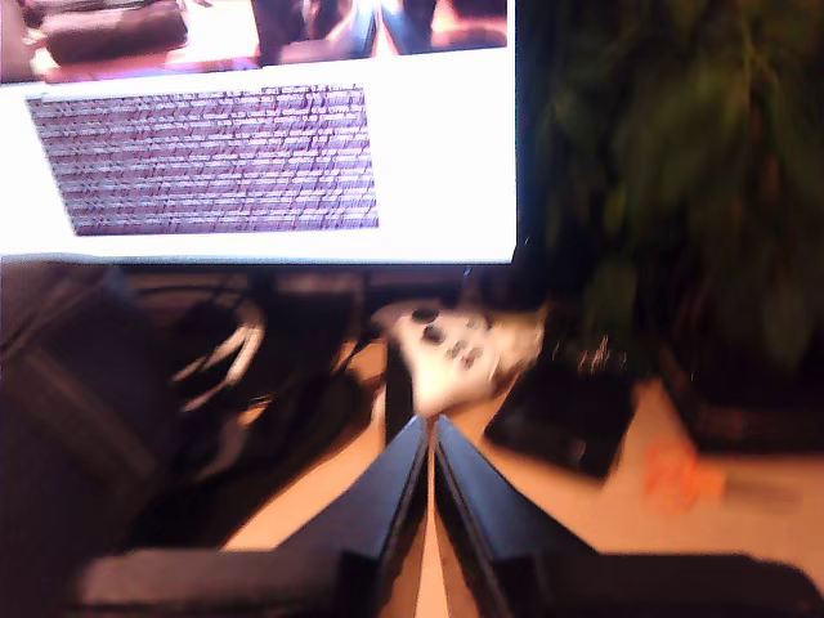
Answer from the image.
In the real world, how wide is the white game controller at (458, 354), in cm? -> 7 cm
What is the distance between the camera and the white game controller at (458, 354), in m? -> 0.45 m
